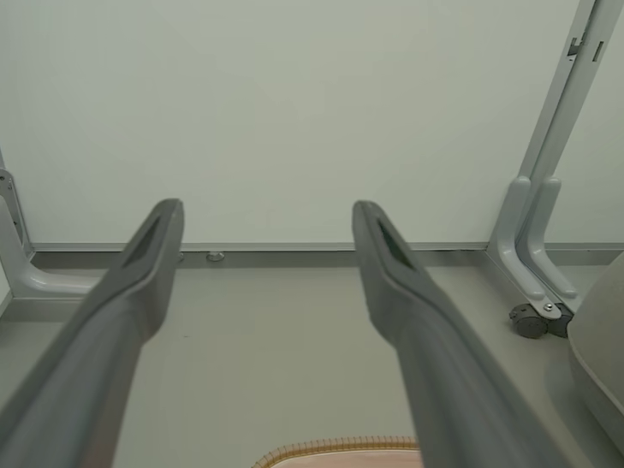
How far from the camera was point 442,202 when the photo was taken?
0.87m

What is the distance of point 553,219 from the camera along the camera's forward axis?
3.115 feet

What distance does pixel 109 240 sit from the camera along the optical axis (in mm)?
779

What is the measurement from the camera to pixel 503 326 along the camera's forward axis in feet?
2.82

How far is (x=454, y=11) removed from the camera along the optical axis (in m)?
0.66

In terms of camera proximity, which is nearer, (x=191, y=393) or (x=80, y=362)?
(x=80, y=362)

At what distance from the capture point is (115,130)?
660mm

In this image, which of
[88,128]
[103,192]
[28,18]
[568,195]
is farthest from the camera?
[568,195]

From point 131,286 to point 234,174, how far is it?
2.263 feet

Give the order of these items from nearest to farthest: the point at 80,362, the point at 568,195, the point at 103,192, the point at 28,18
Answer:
the point at 80,362 < the point at 28,18 < the point at 103,192 < the point at 568,195

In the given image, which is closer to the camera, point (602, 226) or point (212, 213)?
point (212, 213)

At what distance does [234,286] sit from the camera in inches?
33.46

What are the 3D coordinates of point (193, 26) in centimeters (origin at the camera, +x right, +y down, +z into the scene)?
(-17.7, -31.5, 59.4)

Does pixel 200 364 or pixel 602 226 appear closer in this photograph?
pixel 200 364

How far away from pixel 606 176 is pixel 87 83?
0.99m

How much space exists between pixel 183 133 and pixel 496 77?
1.781 feet

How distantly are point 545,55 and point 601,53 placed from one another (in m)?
0.10

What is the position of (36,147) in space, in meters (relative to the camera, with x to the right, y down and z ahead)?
(-0.465, -0.144, 0.648)

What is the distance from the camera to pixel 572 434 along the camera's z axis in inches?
27.08

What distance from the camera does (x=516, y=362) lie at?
0.79 metres

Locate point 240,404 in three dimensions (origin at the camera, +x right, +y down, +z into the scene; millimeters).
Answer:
(-109, 256, 650)

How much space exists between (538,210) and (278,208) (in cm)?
52.6

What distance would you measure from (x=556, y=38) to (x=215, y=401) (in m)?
0.81
